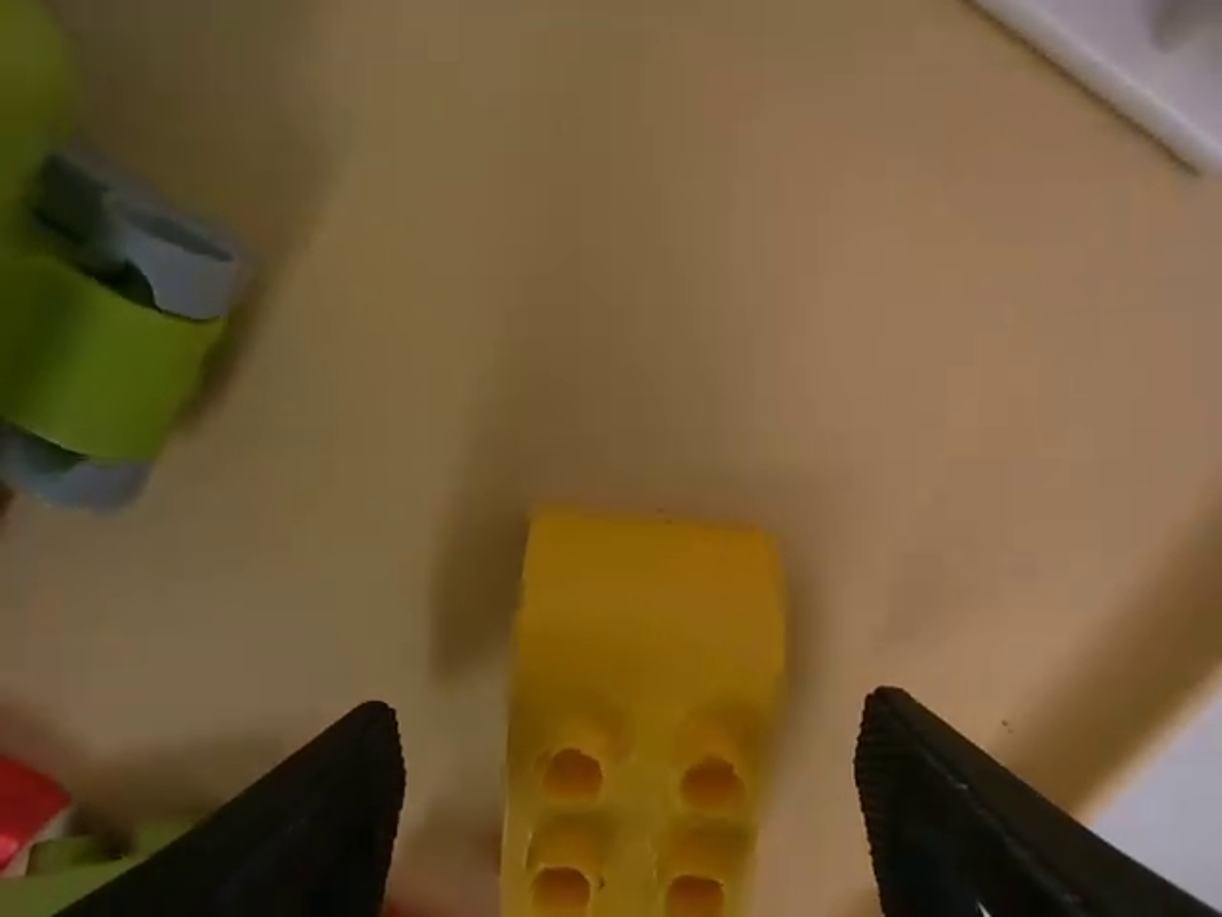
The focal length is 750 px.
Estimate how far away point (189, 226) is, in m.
0.08
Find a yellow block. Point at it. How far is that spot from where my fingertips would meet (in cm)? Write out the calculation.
Where the fingertips would meet: at (631, 736), depth ~ 9.5 cm
Yellow block: at (653, 621), depth ~ 8.6 cm
Ahead = object depth - fingertip depth = 8.6 - 9.5 = -0.9 cm
Right of the fingertips ~ 0.3 cm
Down from the fingertips ~ -1.7 cm
Straight-line distance = sqrt(ahead**2 + right**2 + down**2) = sqrt((-0.9)**2 + 0.3**2 + (-1.7)**2) = 1.9 cm
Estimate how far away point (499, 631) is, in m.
0.11
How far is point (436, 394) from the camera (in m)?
0.10
